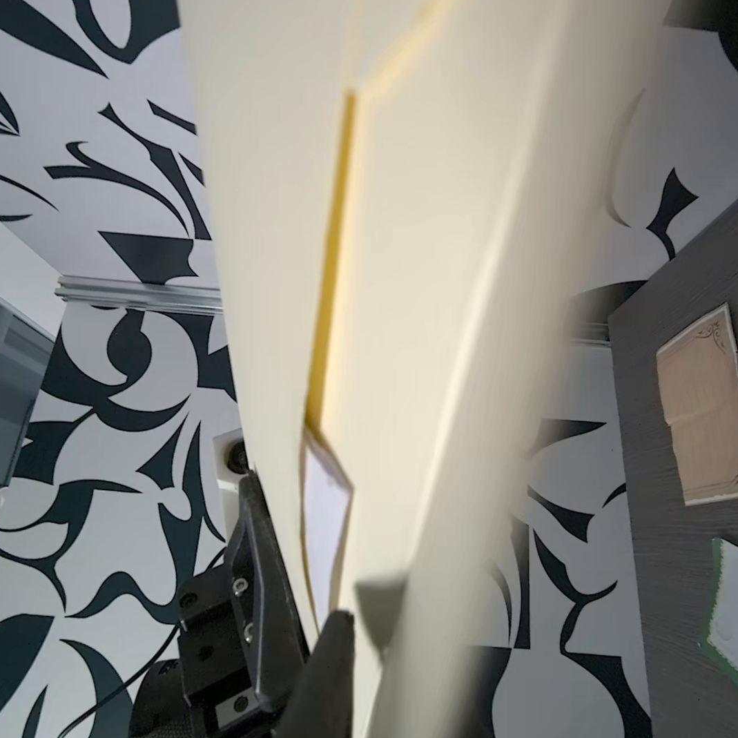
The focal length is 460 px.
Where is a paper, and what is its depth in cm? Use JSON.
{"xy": [702, 388], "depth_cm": 53.6}
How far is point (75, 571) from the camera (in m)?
0.67
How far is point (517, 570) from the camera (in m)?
0.72
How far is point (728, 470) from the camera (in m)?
0.49
